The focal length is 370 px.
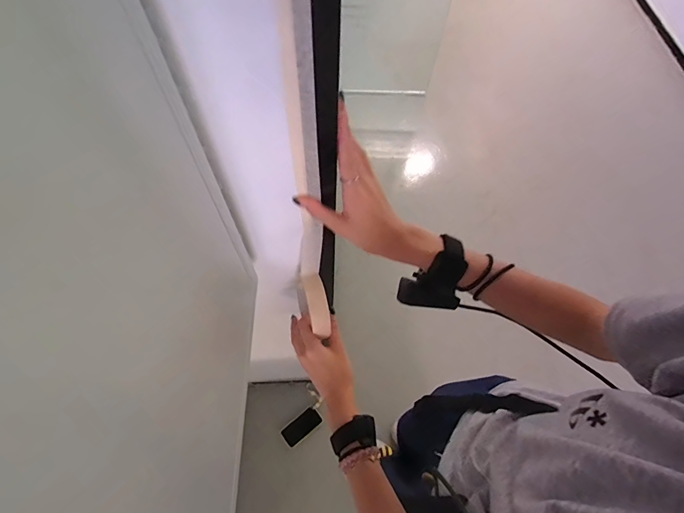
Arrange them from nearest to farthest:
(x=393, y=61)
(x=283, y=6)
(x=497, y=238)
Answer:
1. (x=283, y=6)
2. (x=497, y=238)
3. (x=393, y=61)

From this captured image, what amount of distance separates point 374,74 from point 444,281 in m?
2.23

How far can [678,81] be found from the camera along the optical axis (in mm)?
2041

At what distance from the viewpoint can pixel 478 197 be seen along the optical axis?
5.942 ft

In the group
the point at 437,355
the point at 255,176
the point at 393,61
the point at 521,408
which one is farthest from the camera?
the point at 393,61

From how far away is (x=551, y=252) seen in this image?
5.932 ft

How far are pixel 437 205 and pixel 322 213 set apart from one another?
1.53 meters

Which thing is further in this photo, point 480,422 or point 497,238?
point 497,238

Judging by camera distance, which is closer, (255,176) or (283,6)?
(283,6)

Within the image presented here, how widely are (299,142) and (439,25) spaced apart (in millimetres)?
1935

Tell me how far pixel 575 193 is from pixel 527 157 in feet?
1.02

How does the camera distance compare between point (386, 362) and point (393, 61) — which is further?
point (393, 61)

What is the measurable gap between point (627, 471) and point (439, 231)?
173.4cm

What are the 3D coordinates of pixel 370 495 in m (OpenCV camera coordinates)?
(0.033, 0.269, 0.417)

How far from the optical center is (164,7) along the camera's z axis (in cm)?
22.6

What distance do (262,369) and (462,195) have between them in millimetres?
1211

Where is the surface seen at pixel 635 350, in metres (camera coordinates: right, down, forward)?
(0.245, 0.079, 0.310)

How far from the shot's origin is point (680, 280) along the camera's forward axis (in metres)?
1.71

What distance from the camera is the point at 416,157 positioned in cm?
200.4

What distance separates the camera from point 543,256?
1812 mm

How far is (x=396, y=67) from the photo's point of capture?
2204mm

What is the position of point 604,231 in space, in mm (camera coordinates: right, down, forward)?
(1301, -123, 1835)

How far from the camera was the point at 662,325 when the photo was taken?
0.28 m
